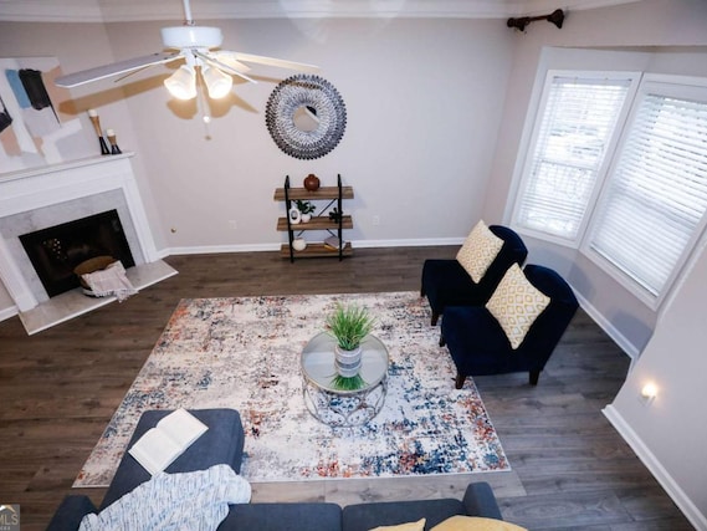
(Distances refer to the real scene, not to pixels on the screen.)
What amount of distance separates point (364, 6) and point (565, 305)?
345 cm

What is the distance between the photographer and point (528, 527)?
2.17 meters

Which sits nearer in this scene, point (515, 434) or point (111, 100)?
point (515, 434)

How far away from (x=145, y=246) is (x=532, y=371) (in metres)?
4.66

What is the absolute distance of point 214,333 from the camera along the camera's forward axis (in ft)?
11.7

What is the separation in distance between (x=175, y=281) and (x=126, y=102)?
7.09ft

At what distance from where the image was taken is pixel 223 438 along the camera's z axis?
7.03ft

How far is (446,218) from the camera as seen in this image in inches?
201

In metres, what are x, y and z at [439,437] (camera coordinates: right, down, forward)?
(0.61, 1.24, 2.63)

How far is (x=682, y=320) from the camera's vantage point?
7.49 feet

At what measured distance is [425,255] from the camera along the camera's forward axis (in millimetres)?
4986

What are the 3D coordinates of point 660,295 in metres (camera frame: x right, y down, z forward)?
(2.48, 0.24, 3.03)

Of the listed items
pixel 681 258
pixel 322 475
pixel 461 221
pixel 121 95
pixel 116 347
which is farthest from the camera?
pixel 461 221

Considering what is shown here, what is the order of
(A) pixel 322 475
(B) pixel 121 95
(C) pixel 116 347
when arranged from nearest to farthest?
1. (A) pixel 322 475
2. (C) pixel 116 347
3. (B) pixel 121 95

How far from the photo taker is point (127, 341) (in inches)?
137

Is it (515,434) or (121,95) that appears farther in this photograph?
(121,95)

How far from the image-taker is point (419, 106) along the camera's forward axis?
437 cm

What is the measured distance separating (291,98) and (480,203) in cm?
283

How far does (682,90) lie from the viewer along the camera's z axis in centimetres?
279

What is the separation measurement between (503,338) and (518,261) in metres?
0.82

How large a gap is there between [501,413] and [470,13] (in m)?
3.97

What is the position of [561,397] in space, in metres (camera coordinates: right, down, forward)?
(1.65, 1.05, 2.96)

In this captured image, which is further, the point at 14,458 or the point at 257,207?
the point at 257,207
